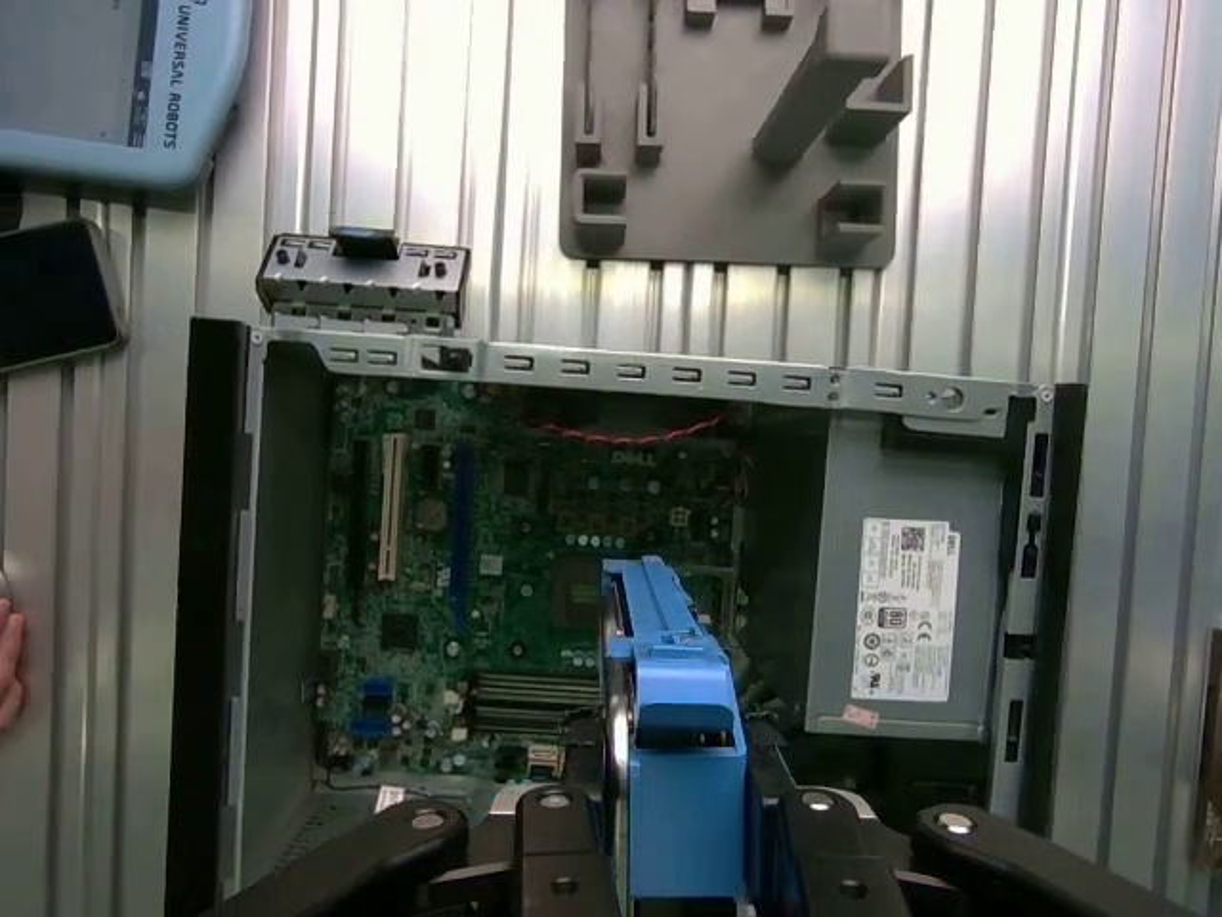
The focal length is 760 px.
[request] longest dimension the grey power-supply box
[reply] 12.1 centimeters
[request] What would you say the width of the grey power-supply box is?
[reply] 7.7 centimeters
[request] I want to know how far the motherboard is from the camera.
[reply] 45.4 centimeters
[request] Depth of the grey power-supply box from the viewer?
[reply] 31.9 centimeters
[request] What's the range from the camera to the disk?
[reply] 13.7 centimeters
